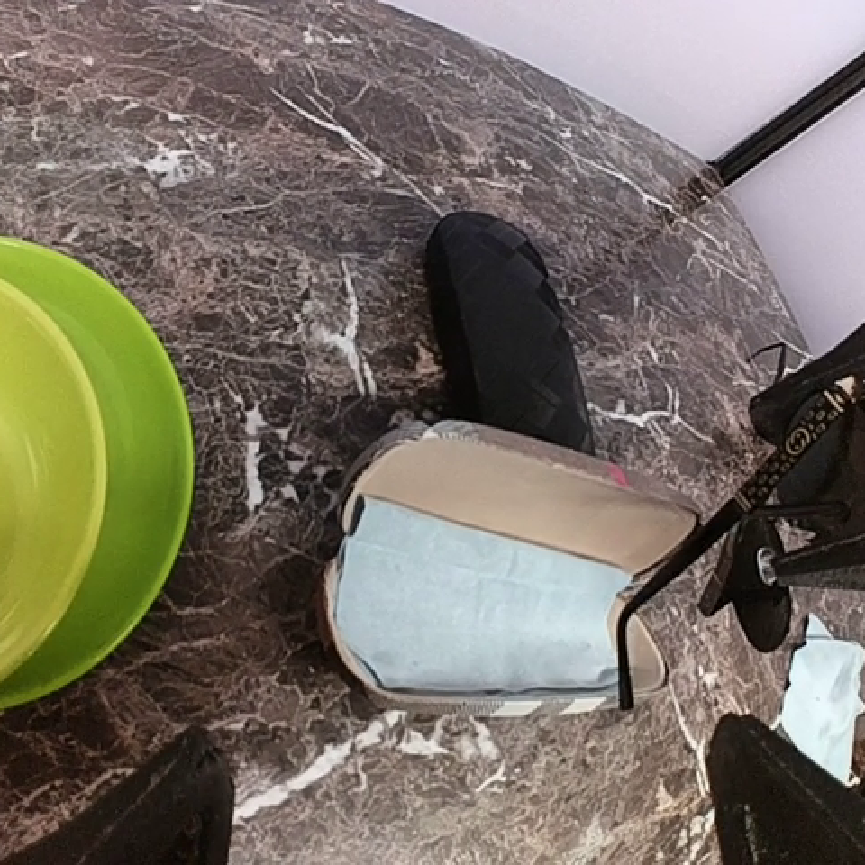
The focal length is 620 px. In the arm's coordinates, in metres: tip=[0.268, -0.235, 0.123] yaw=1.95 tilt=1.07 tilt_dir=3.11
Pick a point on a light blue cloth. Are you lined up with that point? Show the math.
Light blue cloth: pixel (451, 608)
Where the gripper would land if lowered straight down: (261, 750)
Offset right in the picture ≈ 0.063 m
Offset up in the picture ≈ 0.057 m
Picture right, in the arm's axes = (cos(yaw), sin(yaw)) = (cos(1.95), sin(1.95)) = (-0.370, 0.929)
Picture up, in the arm's axes = (-sin(yaw), cos(yaw)) = (-0.929, -0.370)
Move = offset right * picture right + offset up * picture up = 0.063 * (-0.370, 0.929) + 0.057 * (-0.929, -0.370) = (-0.076, 0.037) m
Goal = tip + move = (0.268, -0.235) + (-0.076, 0.037) = (0.192, -0.198) m
Length of the move = sqrt((-0.076)^2 + 0.037^2) = 0.085 m
Lined up (within 0.02 m)? 0.085 >= 0.02, so no
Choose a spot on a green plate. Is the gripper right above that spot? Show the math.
Green plate: pixel (127, 364)
Where the gripper would land if lowered straight down: (261, 750)
Offset right in the picture ≈ -0.068 m
Offset up in the picture ≈ 0.114 m
Picture right, in the arm's axes = (cos(yaw), sin(yaw)) = (cos(1.95), sin(1.95)) = (-0.370, 0.929)
Picture up, in the arm's axes = (-sin(yaw), cos(yaw)) = (-0.929, -0.370)
Move = offset right * picture right + offset up * picture up = -0.068 * (-0.370, 0.929) + 0.114 * (-0.929, -0.370) = (-0.081, -0.105) m
Goal = tip + move = (0.268, -0.235) + (-0.081, -0.105) = (0.187, -0.340) m
Length of the move = sqrt((-0.081)^2 + (-0.105)^2) = 0.133 m
Lined up (within 0.02 m)? 0.133 >= 0.02, so no
